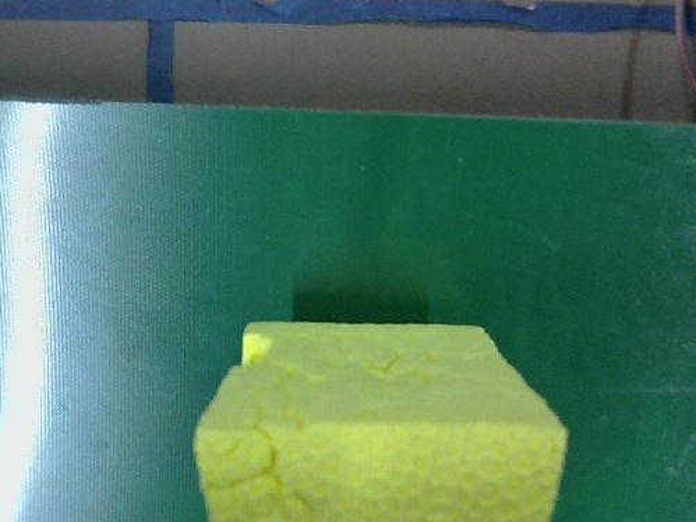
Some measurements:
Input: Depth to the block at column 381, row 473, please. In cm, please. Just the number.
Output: 10.7
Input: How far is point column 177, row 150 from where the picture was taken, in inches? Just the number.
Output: 6.8
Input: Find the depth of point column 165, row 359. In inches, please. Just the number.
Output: 7.2
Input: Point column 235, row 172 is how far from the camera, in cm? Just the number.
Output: 17.3
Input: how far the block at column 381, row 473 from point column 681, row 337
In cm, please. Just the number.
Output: 11.3
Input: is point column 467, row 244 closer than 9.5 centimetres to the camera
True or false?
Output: false
